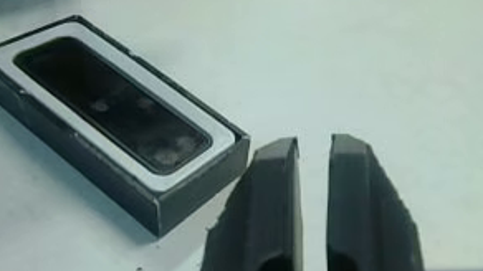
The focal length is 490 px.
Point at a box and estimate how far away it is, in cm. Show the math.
Pixel: (14, 76)
Opposite edges: (68, 161), (151, 64)
Apparent size = √((151 − 68)² + (161 − 64)²) = 128 px
Actual size ≈ 5.3 cm
Distance from the camera = focal length × actual size / apparent size = 490 × 5.3 / 128 = 20.3 cm
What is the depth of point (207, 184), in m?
0.19
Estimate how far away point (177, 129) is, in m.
0.19
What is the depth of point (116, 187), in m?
0.18
